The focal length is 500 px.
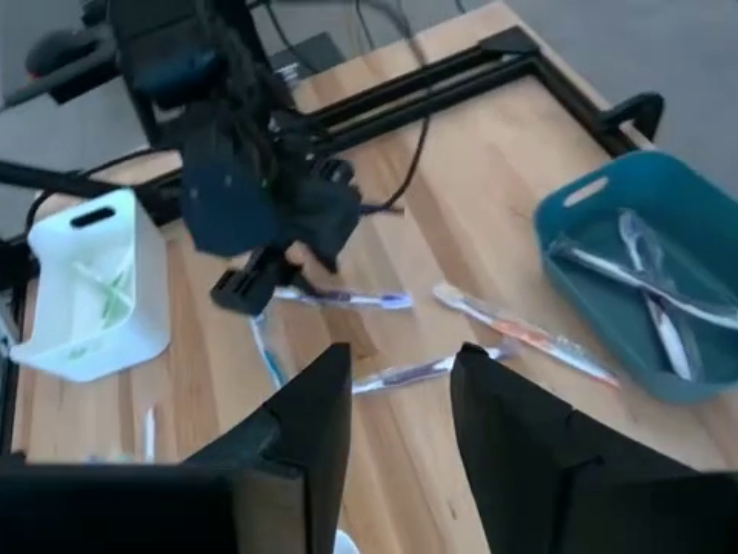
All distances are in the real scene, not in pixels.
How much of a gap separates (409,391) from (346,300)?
0.121 metres

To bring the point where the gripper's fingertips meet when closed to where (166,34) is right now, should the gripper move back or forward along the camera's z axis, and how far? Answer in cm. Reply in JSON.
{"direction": "forward", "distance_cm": 21.3}

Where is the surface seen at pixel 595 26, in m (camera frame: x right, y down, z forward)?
(0.875, -0.965, 1.944)

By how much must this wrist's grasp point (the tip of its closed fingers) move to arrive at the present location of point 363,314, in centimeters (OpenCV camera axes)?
(-1.3, 2.0, 40.7)

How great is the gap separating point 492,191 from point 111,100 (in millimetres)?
2434

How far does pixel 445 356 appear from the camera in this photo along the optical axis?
47.4 cm

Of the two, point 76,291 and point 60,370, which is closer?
point 60,370

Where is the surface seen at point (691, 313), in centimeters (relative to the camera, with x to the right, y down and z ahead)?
(27.3, 3.1, 42.8)

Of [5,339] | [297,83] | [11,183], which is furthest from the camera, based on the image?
[297,83]

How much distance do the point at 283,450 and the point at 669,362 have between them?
1.446 feet

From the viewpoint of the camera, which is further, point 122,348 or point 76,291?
point 76,291

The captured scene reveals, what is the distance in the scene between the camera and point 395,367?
0.478m

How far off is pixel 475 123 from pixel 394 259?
21.9cm

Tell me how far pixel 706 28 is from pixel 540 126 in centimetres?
172.6

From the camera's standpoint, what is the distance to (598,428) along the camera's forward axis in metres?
0.069

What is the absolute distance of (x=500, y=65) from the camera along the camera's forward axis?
65.8cm

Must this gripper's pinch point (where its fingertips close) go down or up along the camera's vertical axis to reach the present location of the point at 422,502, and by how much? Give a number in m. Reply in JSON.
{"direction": "down", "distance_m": 0.166}

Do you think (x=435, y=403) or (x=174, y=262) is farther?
(x=174, y=262)

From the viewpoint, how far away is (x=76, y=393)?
21.04 inches

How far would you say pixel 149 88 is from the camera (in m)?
0.322

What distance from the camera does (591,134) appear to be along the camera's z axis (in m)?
0.578

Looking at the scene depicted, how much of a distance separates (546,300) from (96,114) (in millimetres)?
2531

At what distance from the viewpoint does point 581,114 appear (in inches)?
23.01

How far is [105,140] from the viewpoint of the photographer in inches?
87.19

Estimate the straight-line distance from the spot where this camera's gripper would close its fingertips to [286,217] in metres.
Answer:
0.312

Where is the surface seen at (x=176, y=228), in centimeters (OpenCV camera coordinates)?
(-25.1, -6.3, 64.1)

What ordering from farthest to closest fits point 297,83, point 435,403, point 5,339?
point 297,83
point 5,339
point 435,403
